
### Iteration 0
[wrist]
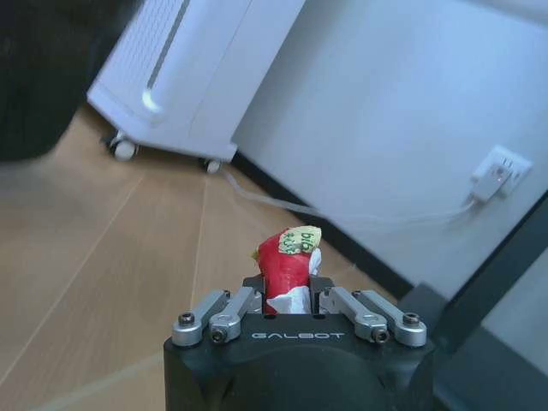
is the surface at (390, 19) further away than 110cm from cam no
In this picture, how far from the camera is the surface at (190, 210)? It's about 68.3cm away.

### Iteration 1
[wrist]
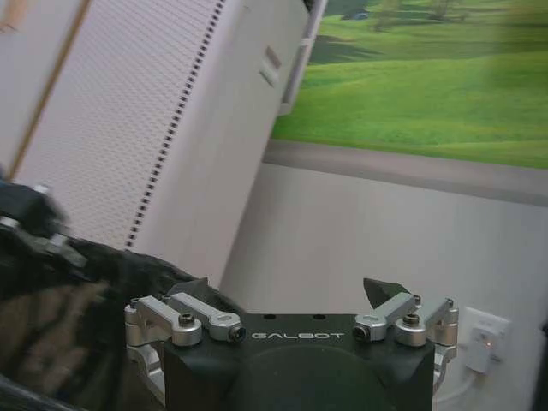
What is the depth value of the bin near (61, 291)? 29.9cm from the camera.
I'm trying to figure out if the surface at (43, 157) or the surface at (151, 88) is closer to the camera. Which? The surface at (151, 88), I think.
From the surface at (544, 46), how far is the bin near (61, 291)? 108.4cm

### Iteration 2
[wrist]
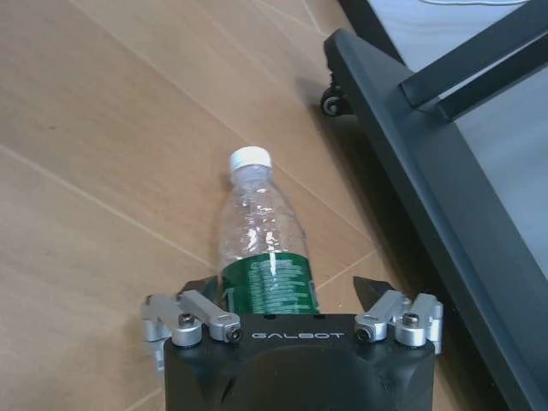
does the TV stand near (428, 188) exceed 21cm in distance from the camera yes
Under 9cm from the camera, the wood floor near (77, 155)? no
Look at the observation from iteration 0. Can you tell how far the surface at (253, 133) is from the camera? Maybe 111.2cm.

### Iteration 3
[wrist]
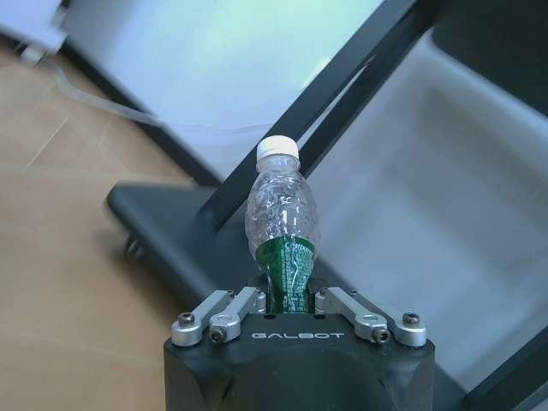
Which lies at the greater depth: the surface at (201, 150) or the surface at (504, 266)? I think the surface at (201, 150).
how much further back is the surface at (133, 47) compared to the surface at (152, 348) Roughly 57.7cm.
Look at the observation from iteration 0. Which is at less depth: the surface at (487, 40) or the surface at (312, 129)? The surface at (487, 40) is closer to the camera.
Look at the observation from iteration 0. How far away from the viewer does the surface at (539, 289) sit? The surface at (539, 289) sits about 71.1cm away.
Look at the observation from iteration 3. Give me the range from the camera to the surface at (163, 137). The surface at (163, 137) sits about 90.2cm away.
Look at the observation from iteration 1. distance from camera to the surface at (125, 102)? Roughly 72.6cm.
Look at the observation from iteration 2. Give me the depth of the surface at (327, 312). Somewhere near 29.3cm.
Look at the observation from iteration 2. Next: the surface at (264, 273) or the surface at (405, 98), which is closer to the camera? The surface at (264, 273) is closest.
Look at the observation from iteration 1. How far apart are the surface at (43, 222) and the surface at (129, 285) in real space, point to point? I'd say 11.2cm.
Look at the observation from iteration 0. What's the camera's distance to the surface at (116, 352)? The camera is 32.0cm from the surface at (116, 352).
